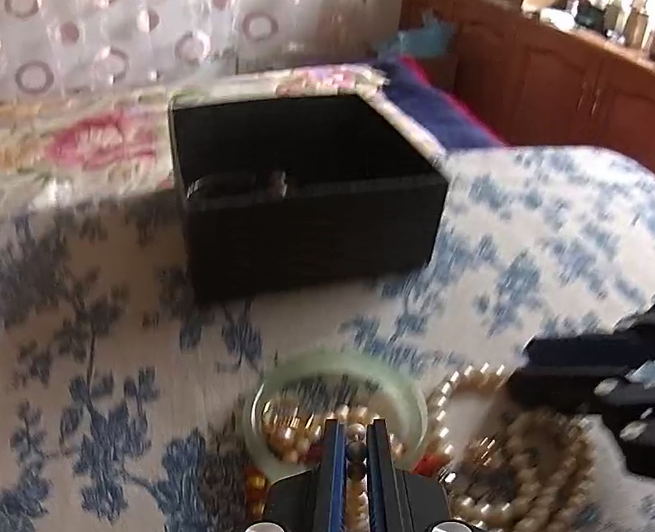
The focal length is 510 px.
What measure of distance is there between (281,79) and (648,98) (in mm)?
1035

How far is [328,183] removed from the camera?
1.114ft

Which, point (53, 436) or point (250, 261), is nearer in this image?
point (53, 436)

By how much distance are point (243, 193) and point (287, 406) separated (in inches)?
6.16

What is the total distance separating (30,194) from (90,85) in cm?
120.2

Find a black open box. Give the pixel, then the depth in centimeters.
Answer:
[312,196], 22.4 centimeters

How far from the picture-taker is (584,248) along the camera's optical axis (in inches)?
12.20

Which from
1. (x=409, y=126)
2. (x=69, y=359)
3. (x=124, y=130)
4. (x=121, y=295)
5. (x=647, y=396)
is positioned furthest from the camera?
(x=409, y=126)

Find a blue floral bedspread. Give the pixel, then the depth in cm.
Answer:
[24,342], 21.8 cm

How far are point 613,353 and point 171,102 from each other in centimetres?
122.1

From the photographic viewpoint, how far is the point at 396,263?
26.8cm

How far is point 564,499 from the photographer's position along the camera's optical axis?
165mm

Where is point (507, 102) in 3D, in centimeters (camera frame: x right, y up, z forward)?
(64.0, 60.1, 170.2)

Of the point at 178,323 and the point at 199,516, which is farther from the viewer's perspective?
the point at 178,323

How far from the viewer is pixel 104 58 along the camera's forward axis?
5.842 ft

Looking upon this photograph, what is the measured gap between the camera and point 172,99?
121.9cm

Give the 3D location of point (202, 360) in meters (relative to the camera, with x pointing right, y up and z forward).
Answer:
(-0.056, -0.041, 0.219)

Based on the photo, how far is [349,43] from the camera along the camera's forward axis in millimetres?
2129

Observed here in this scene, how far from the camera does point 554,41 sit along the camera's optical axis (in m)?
1.437

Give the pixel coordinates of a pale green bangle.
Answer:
(340,407)
